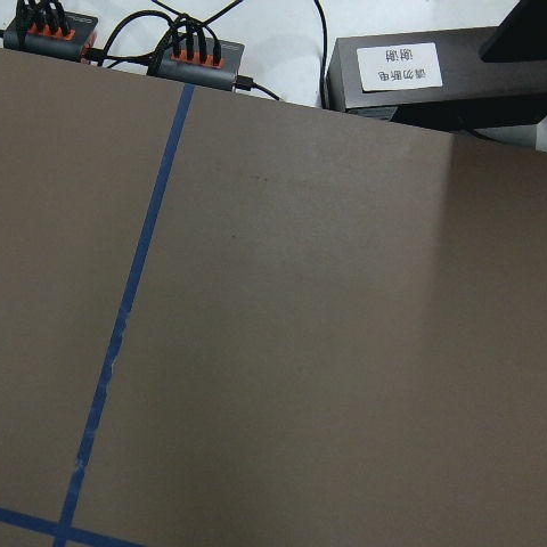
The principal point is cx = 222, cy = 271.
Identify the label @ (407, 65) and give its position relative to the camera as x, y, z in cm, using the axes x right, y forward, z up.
18.6, 53.1, 20.8
